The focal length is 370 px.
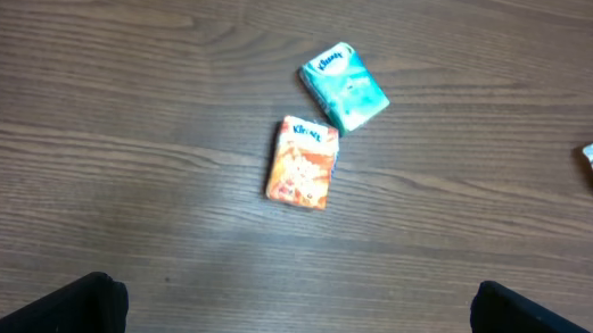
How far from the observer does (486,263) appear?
1.244 feet

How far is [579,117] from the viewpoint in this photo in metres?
0.430

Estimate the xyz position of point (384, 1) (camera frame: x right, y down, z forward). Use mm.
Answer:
(93, -175, 391)

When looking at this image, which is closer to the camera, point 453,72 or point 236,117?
point 236,117

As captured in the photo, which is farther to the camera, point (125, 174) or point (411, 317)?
point (411, 317)

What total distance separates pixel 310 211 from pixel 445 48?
9.21 inches

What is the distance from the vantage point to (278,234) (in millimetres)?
336

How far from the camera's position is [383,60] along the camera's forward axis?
381mm

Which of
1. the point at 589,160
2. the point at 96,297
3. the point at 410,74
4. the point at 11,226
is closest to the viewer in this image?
the point at 96,297

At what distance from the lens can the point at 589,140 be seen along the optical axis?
0.429m

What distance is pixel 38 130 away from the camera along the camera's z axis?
0.303m

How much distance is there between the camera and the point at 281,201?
34.0 cm

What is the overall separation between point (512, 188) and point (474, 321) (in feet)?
1.167

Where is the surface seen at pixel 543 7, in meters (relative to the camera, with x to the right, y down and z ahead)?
(0.296, -0.191, 0.439)

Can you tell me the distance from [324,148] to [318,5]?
155 millimetres

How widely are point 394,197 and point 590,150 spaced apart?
0.755ft

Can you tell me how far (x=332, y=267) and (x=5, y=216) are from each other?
0.904 ft

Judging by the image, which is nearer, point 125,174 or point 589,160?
point 125,174

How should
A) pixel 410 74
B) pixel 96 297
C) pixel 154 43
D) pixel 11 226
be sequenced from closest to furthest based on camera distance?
pixel 96 297
pixel 11 226
pixel 154 43
pixel 410 74

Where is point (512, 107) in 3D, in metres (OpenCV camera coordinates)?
(0.242, -0.066, 0.410)

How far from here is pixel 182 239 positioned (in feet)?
1.042

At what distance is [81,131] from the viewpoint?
0.310 meters

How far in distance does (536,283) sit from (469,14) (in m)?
0.304
